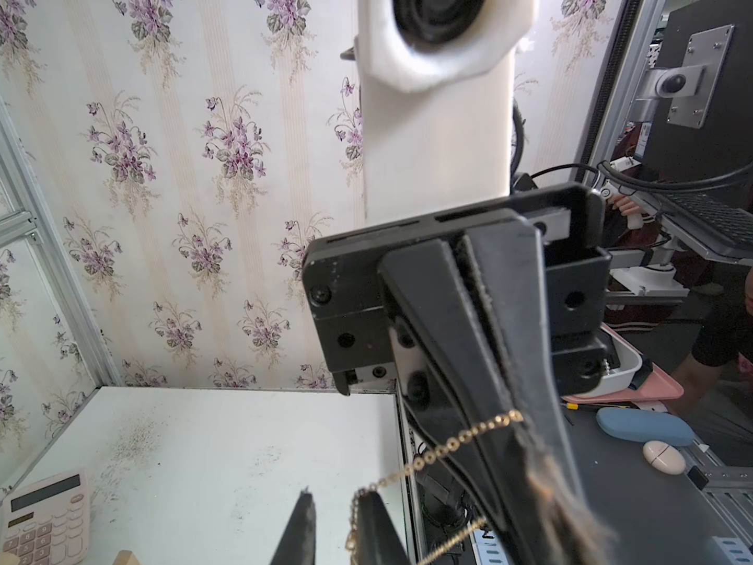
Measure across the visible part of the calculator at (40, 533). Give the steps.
True size ~ 13.3 cm
Endpoints: (1, 533), (88, 533)
Size in the image = 88 - 1 = 87 px
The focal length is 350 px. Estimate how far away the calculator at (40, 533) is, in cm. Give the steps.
Depth = focal length * true size / size in the image = 350 * 13.3 / 87 = 53.5 cm
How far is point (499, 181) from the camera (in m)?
0.11
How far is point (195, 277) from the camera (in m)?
0.77
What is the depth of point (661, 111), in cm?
59.7
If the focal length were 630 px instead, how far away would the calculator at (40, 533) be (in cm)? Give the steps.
Depth = focal length * true size / size in the image = 630 * 13.3 / 87 = 96.3 cm
